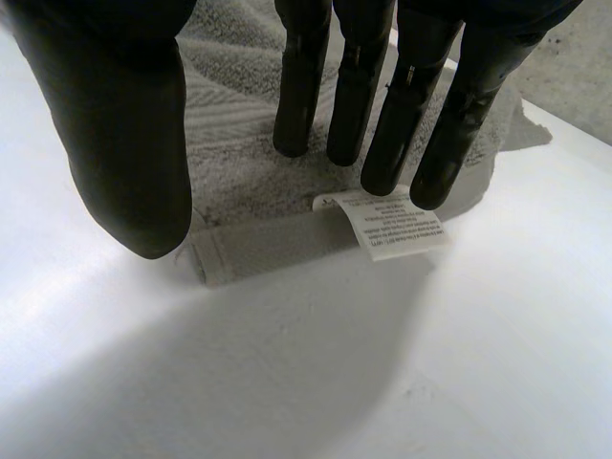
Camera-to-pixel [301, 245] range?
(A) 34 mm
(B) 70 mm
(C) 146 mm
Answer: C
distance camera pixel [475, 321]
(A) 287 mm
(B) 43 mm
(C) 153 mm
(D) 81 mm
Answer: C
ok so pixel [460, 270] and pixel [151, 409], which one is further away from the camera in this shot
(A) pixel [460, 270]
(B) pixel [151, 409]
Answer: A
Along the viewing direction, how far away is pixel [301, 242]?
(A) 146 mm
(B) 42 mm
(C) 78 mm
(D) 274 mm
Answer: A
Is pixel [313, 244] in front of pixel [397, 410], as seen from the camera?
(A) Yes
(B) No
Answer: B
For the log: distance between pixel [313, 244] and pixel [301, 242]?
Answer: 5 mm
